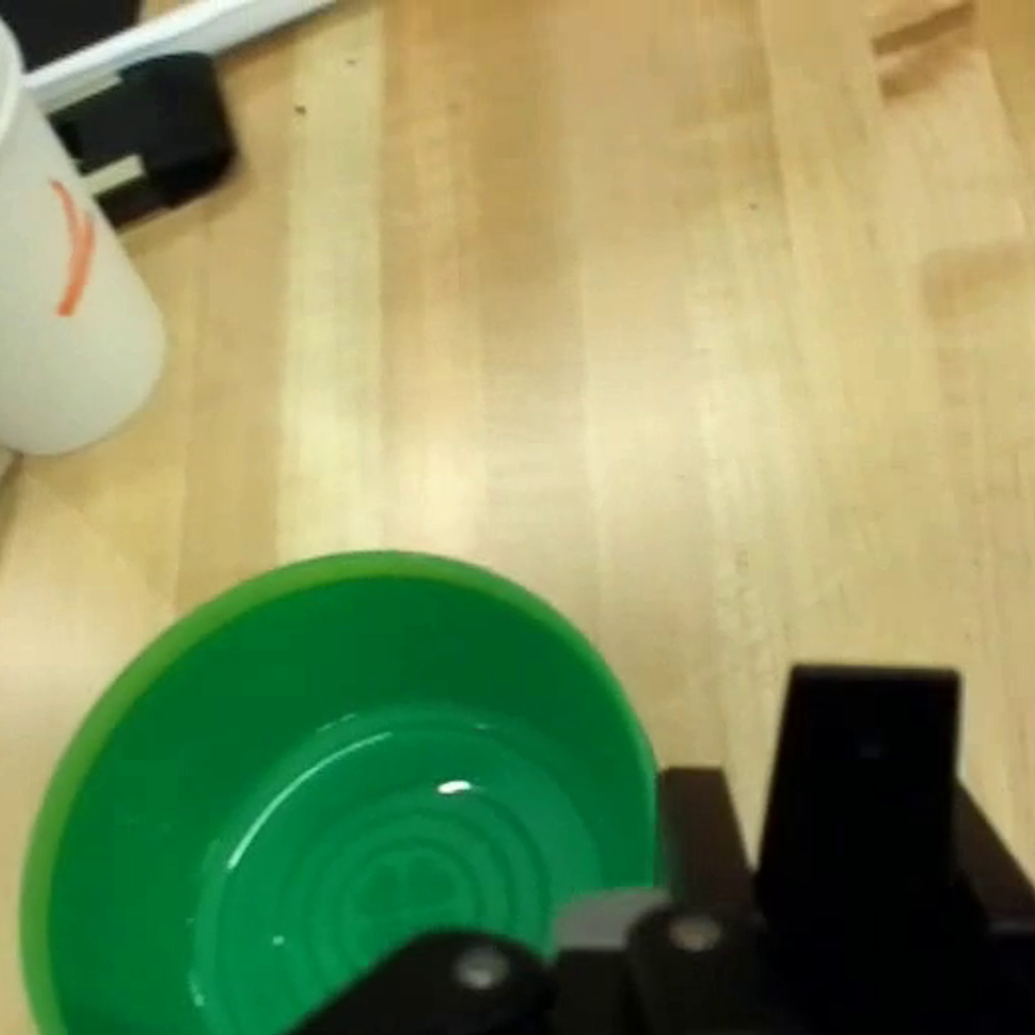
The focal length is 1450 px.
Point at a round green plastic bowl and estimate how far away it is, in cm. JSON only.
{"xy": [351, 778], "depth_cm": 31.1}
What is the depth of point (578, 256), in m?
0.38
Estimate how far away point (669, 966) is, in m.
0.12
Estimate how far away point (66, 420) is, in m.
0.38
